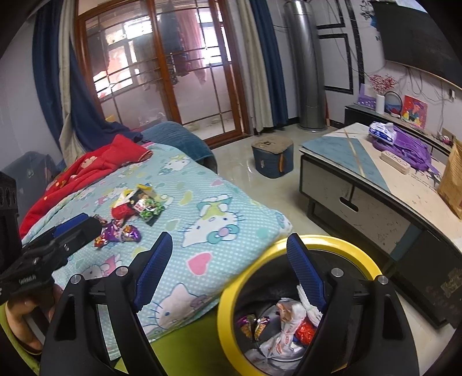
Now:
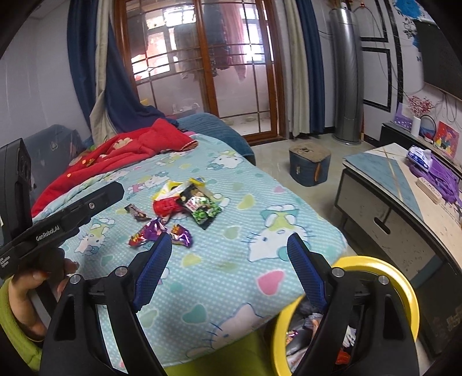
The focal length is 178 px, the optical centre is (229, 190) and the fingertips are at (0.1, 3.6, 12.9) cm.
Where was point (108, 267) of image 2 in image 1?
[81, 269]
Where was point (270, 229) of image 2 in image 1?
[203, 218]
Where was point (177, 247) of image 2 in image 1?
[130, 243]
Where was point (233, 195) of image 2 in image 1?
[177, 194]
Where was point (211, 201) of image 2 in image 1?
[155, 201]
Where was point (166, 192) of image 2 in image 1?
[122, 200]
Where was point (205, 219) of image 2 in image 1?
[150, 217]
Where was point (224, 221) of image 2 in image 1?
[166, 217]
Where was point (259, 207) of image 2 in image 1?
[196, 201]
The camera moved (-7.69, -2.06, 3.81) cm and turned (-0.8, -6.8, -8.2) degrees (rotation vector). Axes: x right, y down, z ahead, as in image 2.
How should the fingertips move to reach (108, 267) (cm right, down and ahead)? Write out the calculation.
Match in image 1: (81, 269)
Lens distortion: large, but it has little effect on this depth
With the camera's turn undone = (81, 269) rotated by (0.8, 6.8, 8.2) degrees = (106, 241)
Disparity in y = 241 - 267 = -26 px
Pixels from centre = 241 - 190 = 51 px
Depth = (focal length * move down - pixels from centre * move ahead) / disparity = (178 * (-2.06) - 51 * 3.81) / (-26) = (-366.68 - 194.31) / (-26) = -560.99 / (-26) = 21.6 cm
Right of the camera ~ -19.4 cm
Down from the camera ~ 12.4 cm
From the fingertips = (right, down, depth) - fingertips = (-19.4, 12.4, 21.6) - (0.1, 3.6, 12.9) = (-19.5, 8.8, 8.7) cm
Between the fingers? no
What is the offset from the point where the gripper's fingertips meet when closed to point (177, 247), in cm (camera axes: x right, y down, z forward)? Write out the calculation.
Match in image 1: (130, 243)
Lens distortion: too large to triangulate
Depth ~ 25.5 cm
Right of the camera ~ -8.0 cm
Down from the camera ~ 8.8 cm
From the fingertips = (right, down, depth) - fingertips = (-8.0, 8.8, 25.5) - (0.1, 3.6, 12.9) = (-8.1, 5.2, 12.6) cm
Between the fingers? no
